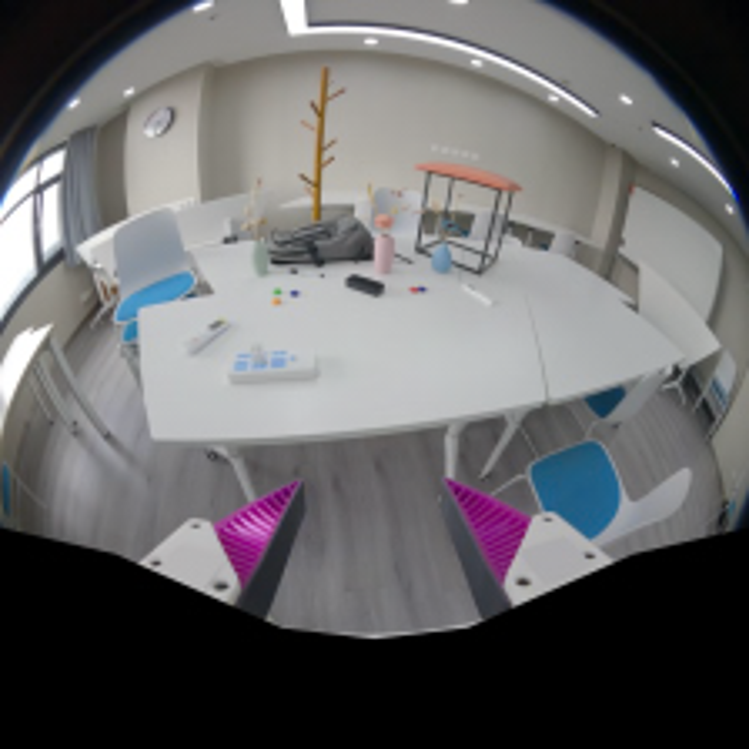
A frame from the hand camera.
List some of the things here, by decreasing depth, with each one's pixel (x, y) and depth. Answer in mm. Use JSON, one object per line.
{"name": "blue and white chair", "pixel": [563, 242], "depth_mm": 2778}
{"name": "blue and white chair", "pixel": [483, 219], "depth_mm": 2476}
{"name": "blue vase", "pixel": [439, 259], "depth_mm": 1140}
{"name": "gray backpack", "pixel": [342, 239], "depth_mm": 1122}
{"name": "blue and white chair", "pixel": [152, 262], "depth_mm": 1102}
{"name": "pink bottle", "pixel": [382, 245], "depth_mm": 1038}
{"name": "green vase", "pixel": [262, 259], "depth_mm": 1019}
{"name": "small side table", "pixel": [453, 172], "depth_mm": 967}
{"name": "blue and white chair", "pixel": [580, 483], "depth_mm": 842}
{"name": "white power strip", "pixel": [252, 366], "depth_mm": 635}

